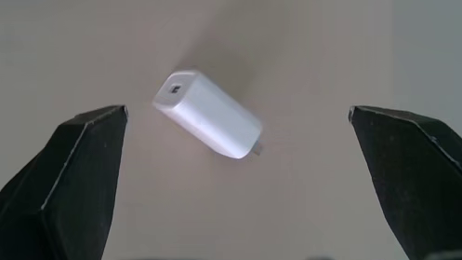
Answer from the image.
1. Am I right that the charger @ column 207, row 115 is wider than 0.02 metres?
Yep
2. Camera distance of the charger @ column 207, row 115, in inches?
8.2 inches
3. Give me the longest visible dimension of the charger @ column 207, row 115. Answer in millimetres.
70 millimetres
